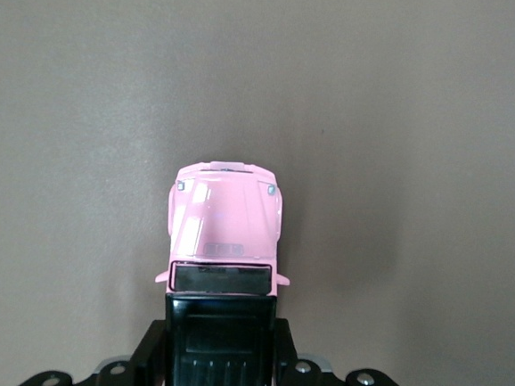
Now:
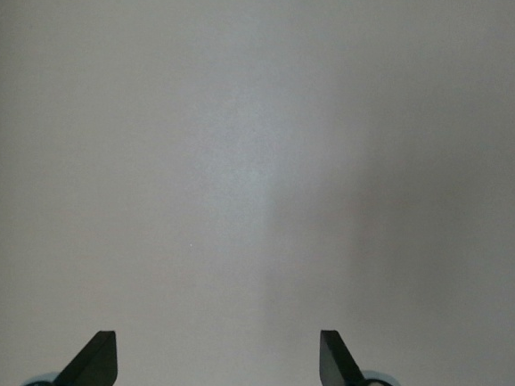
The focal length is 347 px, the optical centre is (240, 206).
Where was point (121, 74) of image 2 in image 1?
out of view
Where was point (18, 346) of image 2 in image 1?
out of view
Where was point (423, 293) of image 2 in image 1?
out of view
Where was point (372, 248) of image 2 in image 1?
out of view
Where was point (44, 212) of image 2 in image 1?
out of view
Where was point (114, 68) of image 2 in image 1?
out of view
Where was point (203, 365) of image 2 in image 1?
out of view
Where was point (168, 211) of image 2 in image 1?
out of view
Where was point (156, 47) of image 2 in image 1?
out of view
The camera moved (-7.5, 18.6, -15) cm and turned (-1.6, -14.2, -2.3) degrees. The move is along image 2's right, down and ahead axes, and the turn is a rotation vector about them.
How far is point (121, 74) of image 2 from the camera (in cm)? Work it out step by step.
Same point in image 1: out of view, so can't triangulate
Estimated depth ≈ 37.7 cm
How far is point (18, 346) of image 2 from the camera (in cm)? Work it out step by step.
Same point in image 1: out of view, so can't triangulate
Estimated depth ≈ 43.5 cm
